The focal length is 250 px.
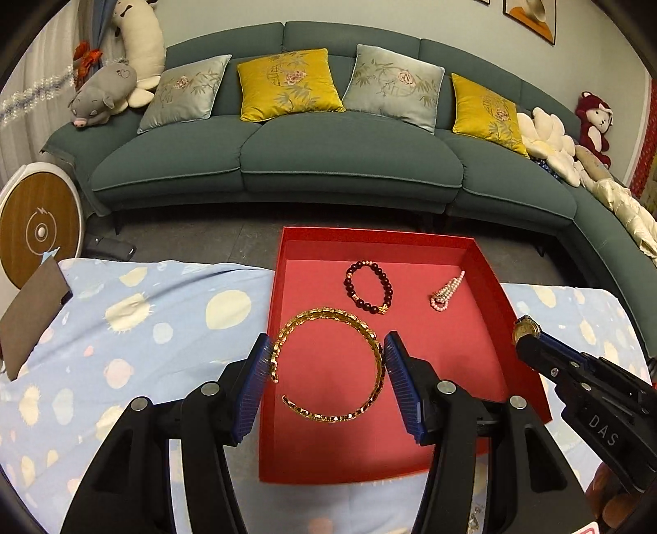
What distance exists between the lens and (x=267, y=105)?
32.02 inches

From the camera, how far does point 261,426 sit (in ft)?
0.447

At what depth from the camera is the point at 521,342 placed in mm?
133

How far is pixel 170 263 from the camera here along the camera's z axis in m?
0.284

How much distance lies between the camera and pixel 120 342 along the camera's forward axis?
203mm

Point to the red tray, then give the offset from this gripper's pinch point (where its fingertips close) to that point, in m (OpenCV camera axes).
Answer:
(484, 267), offset (0.185, -0.045, 0.134)

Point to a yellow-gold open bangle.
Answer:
(329, 366)

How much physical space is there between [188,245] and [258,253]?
303 mm

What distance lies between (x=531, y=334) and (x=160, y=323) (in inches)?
13.20

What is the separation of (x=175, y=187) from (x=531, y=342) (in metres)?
0.917

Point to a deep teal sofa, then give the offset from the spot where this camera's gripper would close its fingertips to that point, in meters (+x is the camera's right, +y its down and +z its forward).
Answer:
[349,152], offset (0.057, -0.393, 0.547)

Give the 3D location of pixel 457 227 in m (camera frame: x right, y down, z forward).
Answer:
(0.596, -0.228, 1.073)

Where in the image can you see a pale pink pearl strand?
[446, 294]

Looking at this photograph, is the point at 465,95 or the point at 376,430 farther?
the point at 465,95

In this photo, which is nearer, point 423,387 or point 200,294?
point 423,387

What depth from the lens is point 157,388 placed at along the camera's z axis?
0.591 ft

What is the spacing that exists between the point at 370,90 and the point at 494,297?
1009mm

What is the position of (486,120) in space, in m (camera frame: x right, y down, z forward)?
(0.714, -0.708, 0.834)

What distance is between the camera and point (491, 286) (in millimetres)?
250

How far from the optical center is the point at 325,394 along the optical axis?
7.89 inches

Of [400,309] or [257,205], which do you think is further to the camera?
[257,205]
